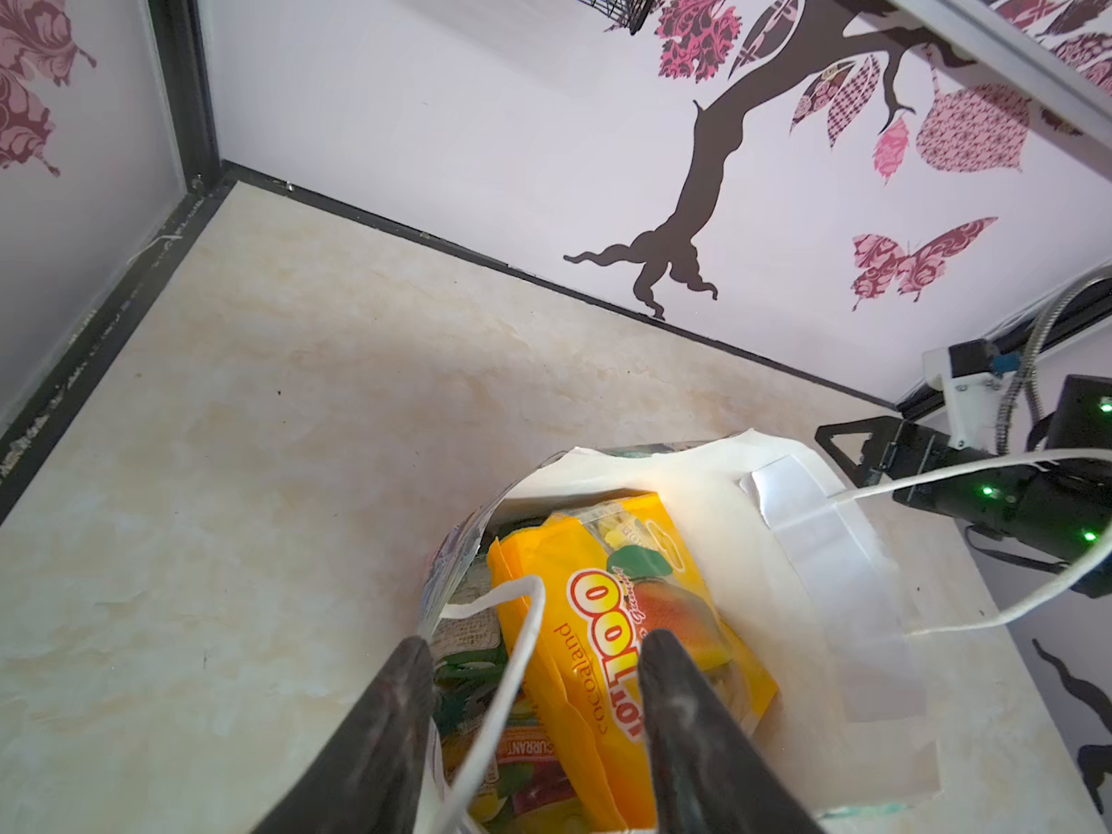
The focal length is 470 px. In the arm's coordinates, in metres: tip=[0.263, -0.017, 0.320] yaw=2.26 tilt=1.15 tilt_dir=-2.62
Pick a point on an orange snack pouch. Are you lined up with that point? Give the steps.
Orange snack pouch: at (602, 634)
Where the gripper would land, going straight down: (376, 746)
Error right in the picture: about 0.074 m
Error up in the picture: about 0.031 m
Picture right, in the arm's axes = (cos(yaw), sin(yaw)) = (cos(2.26), sin(2.26)) = (-0.636, 0.772)
Picture up, in the arm's axes = (-sin(yaw), cos(yaw)) = (-0.772, -0.636)
Move = error right * picture right + error up * picture up = 0.074 * (-0.636, 0.772) + 0.031 * (-0.772, -0.636) = (-0.071, 0.037) m
Target = tip + move = (0.263, -0.017) + (-0.071, 0.037) = (0.192, 0.020) m
Length of the move = sqrt((-0.071)^2 + 0.037^2) = 0.080 m
Lined up (within 0.02 m)? 0.080 >= 0.02, so no
